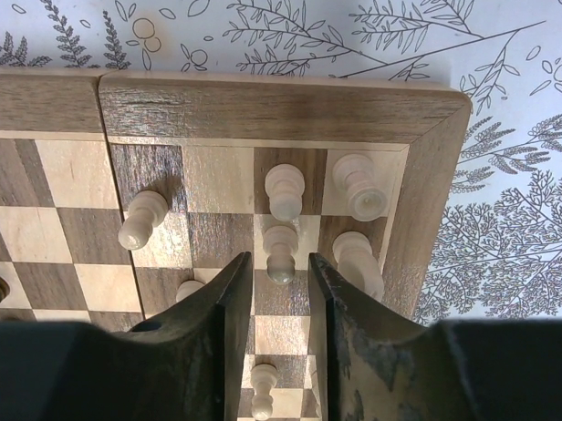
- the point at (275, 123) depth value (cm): 14.0
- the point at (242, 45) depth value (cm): 15.0
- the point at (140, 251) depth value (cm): 16.8
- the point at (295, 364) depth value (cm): 20.6
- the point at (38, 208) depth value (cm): 15.7
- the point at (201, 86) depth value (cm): 13.3
